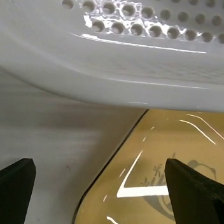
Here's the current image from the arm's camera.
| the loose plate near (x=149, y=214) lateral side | right |
